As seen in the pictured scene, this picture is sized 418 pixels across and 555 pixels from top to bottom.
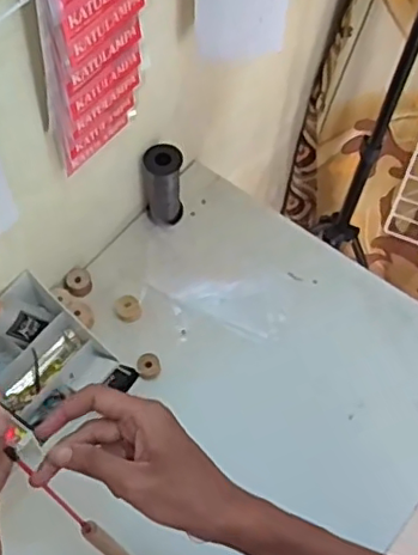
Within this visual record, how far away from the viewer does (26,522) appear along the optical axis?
0.706m

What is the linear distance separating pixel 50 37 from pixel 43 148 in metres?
0.150

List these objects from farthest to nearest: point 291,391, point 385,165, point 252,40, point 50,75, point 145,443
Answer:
point 385,165
point 291,391
point 252,40
point 50,75
point 145,443

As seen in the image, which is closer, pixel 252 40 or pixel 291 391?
pixel 252 40

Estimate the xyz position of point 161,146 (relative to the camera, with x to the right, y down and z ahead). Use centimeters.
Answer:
(-6.2, -16.4, 85.5)

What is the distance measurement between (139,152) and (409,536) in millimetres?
924

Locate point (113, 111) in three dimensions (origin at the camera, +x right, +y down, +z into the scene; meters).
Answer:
(-0.101, -0.172, 0.704)

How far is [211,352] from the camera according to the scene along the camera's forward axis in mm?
864

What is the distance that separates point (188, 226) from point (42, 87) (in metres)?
0.363

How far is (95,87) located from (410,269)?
91.7cm

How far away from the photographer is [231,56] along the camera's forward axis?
2.536ft

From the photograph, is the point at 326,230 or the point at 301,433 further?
the point at 326,230

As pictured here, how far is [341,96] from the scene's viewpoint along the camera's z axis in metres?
1.171

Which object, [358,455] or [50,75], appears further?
[358,455]

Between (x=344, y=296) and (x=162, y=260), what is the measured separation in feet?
0.781

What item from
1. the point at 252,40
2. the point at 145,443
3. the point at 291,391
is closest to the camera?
the point at 145,443

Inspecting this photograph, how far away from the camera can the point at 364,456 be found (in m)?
0.797

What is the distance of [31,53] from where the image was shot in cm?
57.7

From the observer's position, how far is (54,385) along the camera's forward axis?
0.798m

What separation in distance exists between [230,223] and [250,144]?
257 mm

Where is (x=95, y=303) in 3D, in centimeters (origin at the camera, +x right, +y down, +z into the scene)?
(-14.9, 3.4, 86.7)

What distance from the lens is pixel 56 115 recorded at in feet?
2.096

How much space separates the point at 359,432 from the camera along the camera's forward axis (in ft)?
2.640
